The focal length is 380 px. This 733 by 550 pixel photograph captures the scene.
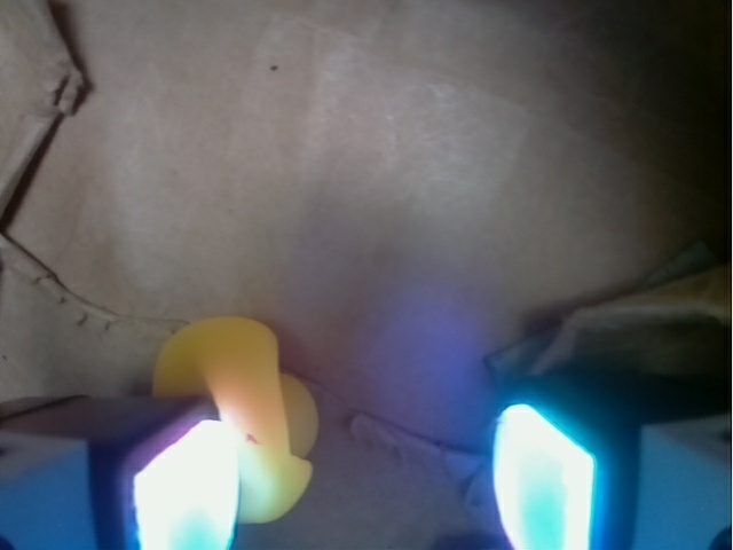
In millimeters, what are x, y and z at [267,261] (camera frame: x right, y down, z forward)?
(-15, -4, 72)

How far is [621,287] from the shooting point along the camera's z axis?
0.069 m

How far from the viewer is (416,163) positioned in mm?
69

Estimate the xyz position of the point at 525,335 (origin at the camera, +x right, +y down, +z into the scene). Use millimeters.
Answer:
(34, 11, 72)

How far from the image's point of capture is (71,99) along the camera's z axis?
0.068 m

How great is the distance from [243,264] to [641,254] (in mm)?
76

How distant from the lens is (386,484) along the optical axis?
0.254 ft

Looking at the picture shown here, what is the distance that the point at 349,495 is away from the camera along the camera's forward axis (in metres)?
0.078

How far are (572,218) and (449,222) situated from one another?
0.023 meters

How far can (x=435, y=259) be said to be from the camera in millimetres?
71

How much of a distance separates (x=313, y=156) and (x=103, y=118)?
0.136ft

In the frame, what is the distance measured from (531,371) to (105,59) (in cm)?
10.2

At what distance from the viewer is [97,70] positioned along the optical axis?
6.8cm

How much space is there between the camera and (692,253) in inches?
2.63

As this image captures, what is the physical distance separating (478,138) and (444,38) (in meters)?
0.018

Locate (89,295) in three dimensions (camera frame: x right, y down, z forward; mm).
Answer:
(-53, 3, 74)

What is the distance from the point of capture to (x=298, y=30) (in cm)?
6.6
